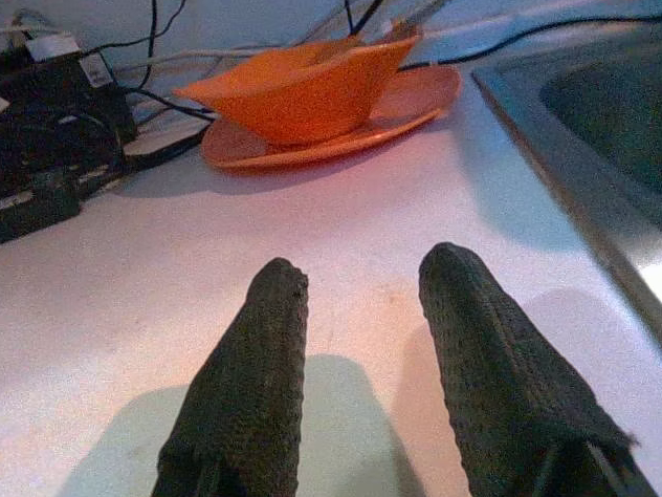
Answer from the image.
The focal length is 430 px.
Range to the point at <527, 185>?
Looks like 19.4cm.
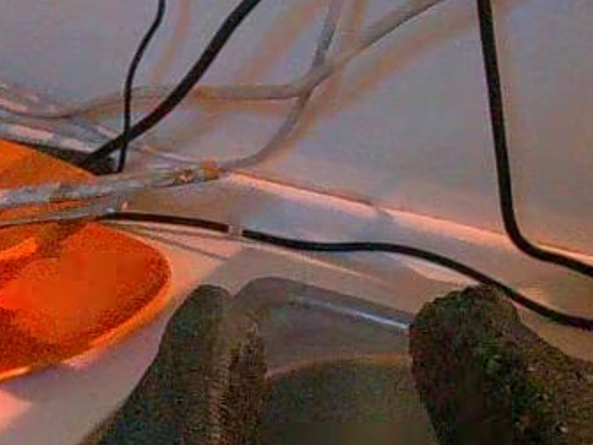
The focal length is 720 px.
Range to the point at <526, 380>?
Looks like 7.5cm.
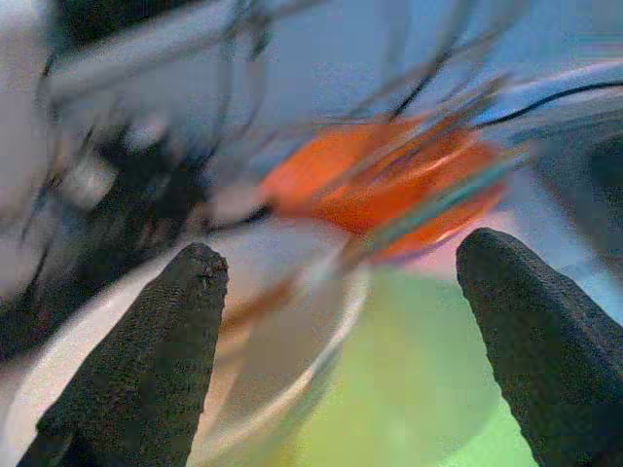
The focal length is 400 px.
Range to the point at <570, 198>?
Looks like 31.0cm.
